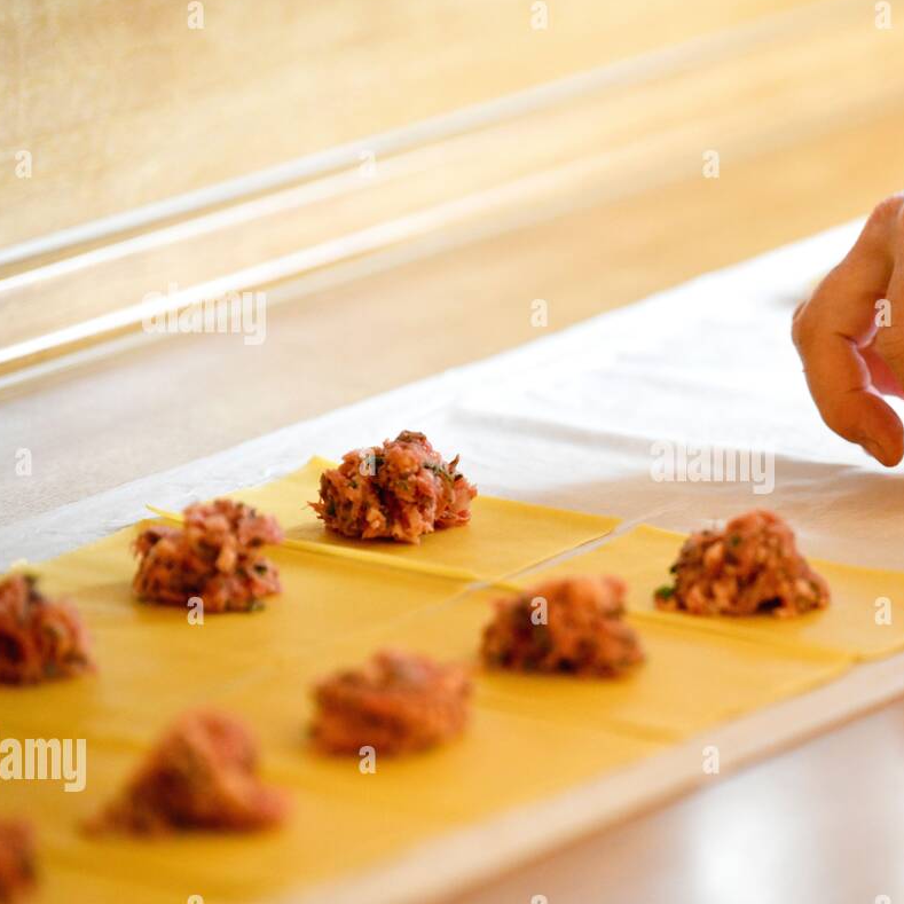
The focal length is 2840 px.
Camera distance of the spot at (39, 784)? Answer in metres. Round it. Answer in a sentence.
The depth of the spot at (39, 784) is 0.66m.
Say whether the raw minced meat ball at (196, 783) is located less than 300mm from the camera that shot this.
no
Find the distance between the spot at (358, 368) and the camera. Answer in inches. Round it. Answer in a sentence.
Measured from the camera, the spot at (358, 368) is 39in away.
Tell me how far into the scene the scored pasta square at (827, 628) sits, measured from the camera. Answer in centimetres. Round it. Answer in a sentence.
The depth of the scored pasta square at (827, 628) is 73cm.
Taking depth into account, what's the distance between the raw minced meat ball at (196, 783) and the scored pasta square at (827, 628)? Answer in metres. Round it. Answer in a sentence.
The distance separating the raw minced meat ball at (196, 783) and the scored pasta square at (827, 628) is roughly 0.18m.
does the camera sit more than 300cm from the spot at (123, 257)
no
